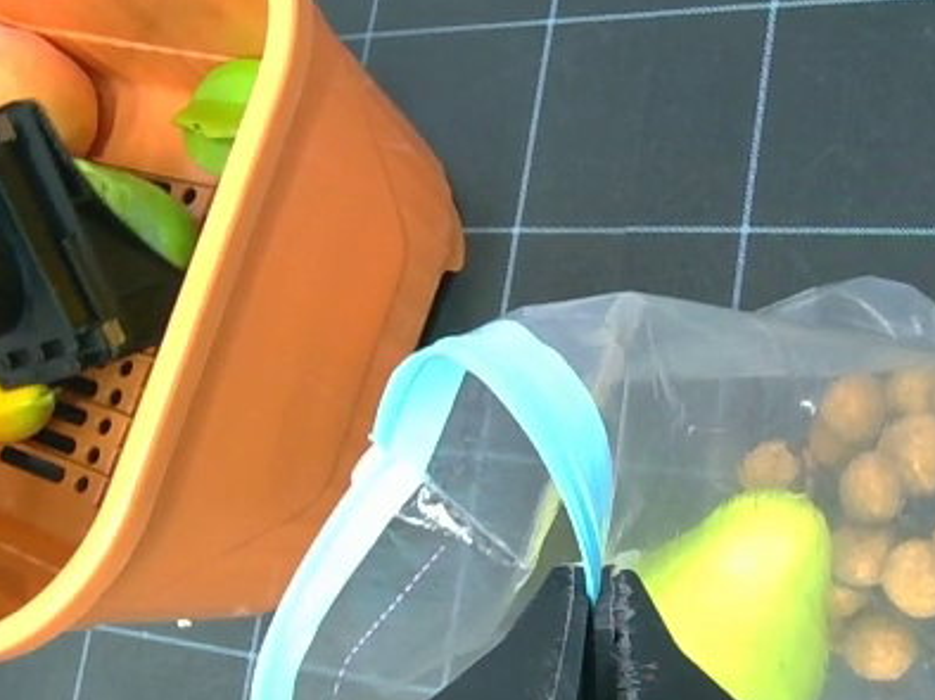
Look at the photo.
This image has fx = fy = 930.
[INFO] fingertips to the basket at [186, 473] along approach axis: 11.4 centimetres
[INFO] the basket side relative to gripper (left/right): left
